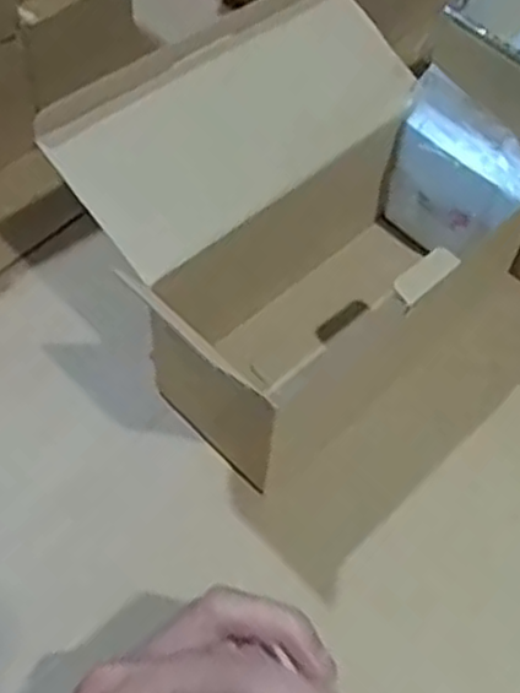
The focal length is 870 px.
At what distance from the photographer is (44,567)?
0.465 m

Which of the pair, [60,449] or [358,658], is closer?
[358,658]

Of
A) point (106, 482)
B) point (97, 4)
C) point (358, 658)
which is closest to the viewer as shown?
point (358, 658)

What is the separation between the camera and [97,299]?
52.4cm

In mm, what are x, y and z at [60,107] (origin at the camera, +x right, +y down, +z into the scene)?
(-97, -117, 423)

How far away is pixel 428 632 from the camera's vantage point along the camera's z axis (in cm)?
44.2

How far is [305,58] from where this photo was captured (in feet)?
1.622

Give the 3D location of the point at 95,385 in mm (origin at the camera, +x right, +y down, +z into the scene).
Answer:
(-95, 22, 513)

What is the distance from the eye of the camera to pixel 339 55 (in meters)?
0.503

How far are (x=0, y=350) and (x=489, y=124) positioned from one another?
311mm

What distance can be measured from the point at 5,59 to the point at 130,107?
0.421 ft

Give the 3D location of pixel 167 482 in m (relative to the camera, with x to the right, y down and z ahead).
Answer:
(-0.050, 0.073, 0.479)

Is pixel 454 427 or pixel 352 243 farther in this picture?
pixel 352 243

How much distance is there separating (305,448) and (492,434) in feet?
0.348

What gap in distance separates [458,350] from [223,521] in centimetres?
17.2

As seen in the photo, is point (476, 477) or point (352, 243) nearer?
point (476, 477)

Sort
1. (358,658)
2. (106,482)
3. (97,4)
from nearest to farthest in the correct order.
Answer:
(358,658)
(106,482)
(97,4)

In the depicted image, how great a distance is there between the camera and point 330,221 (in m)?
0.525

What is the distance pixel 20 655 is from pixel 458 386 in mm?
270

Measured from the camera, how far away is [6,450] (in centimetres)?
49.8

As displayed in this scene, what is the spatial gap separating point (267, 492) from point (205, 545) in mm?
42

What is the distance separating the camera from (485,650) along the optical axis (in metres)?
0.437

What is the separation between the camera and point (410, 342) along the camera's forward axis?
51.2 cm
